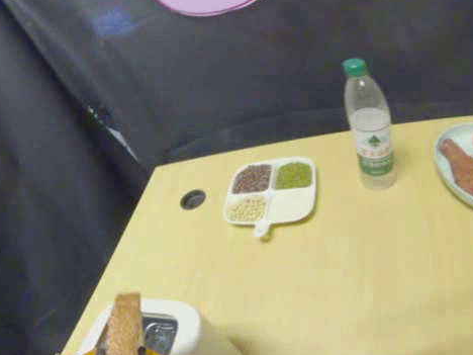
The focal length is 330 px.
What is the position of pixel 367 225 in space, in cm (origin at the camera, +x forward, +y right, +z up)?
(48.5, 20.8, -7.3)

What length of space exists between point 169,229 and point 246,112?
0.39 meters

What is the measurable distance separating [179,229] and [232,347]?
343mm

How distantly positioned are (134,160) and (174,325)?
0.77 meters

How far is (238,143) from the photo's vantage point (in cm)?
88.4

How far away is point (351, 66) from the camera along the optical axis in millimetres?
414

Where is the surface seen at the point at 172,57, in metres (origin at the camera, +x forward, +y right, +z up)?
(0.745, -0.131, 0.331)

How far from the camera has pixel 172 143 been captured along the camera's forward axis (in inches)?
35.56

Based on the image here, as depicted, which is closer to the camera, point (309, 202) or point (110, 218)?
point (309, 202)

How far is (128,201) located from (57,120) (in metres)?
0.34

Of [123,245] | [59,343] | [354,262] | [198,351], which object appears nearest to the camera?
[198,351]

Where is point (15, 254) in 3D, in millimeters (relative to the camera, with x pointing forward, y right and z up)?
(648, -525, -206)

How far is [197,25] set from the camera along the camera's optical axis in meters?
0.68

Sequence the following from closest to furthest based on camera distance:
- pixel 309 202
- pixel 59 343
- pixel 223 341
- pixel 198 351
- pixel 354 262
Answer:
pixel 198 351 → pixel 223 341 → pixel 354 262 → pixel 309 202 → pixel 59 343

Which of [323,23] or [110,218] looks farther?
[110,218]

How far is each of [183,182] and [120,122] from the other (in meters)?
0.29

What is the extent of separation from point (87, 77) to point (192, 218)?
52.1 centimetres

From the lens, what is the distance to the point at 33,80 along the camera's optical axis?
69.2cm

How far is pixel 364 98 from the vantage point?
435mm

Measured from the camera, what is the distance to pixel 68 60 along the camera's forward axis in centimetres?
74.5

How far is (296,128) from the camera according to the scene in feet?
2.73

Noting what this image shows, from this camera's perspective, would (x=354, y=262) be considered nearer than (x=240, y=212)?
Yes

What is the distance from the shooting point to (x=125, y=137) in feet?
2.95
